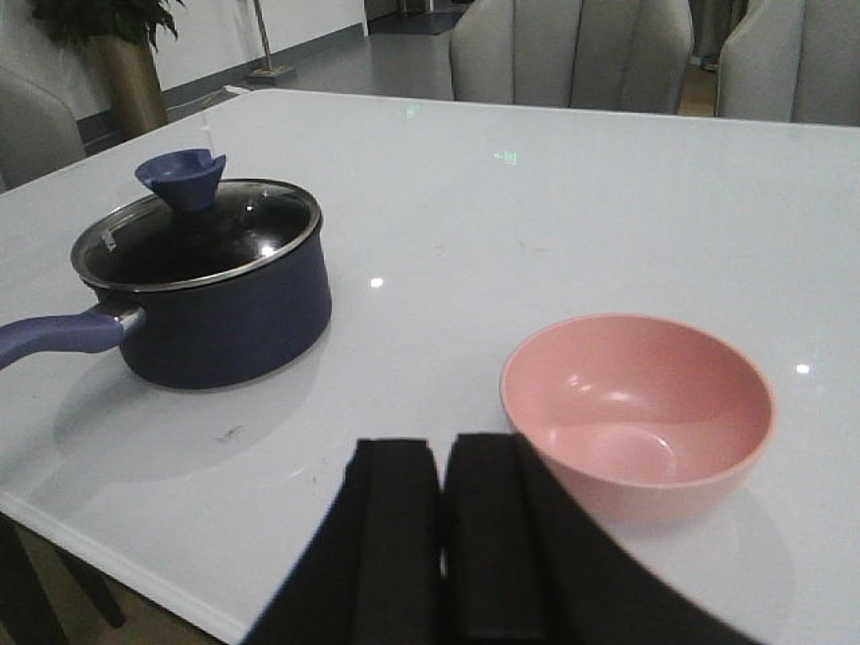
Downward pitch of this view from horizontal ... 34 deg
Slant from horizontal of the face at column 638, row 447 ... 3 deg
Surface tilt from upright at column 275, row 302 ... 10 deg
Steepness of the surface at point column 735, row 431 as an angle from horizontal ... 68 deg
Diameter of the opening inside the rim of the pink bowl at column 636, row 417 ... 12.7 cm
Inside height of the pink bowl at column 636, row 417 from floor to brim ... 5.4 cm
